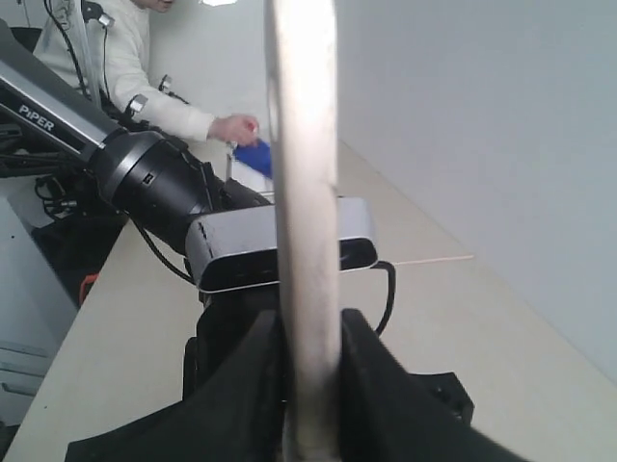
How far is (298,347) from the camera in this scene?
0.302 ft

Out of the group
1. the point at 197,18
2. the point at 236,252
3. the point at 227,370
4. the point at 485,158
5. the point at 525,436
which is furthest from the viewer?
the point at 197,18

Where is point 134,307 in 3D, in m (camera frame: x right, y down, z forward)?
(-0.276, 0.152, 0.764)

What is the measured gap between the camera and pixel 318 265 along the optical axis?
0.086 m

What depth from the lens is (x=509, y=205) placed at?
0.764 meters

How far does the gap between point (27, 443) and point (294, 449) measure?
1.817 feet

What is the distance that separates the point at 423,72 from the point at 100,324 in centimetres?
78.5

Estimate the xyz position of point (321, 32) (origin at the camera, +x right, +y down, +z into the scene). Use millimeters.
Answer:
(2, -28, 75)

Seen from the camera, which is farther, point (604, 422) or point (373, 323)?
point (373, 323)

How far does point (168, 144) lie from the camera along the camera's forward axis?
263mm

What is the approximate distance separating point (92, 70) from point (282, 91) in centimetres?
124.6

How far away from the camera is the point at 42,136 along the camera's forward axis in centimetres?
26.5

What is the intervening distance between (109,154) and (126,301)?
58.5cm

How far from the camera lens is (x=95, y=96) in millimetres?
1172

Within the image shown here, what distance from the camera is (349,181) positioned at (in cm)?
131.6

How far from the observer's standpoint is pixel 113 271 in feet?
2.876

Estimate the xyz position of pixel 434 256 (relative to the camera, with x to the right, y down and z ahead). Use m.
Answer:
(0.237, 0.082, 0.887)

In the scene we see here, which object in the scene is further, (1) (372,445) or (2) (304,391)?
(2) (304,391)

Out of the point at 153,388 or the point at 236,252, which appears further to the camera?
the point at 153,388

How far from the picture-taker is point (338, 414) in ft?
0.321

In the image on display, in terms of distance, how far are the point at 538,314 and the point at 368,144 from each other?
83.3 cm

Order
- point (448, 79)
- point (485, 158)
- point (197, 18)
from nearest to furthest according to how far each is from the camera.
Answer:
point (485, 158)
point (448, 79)
point (197, 18)

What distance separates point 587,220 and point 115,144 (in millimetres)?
573
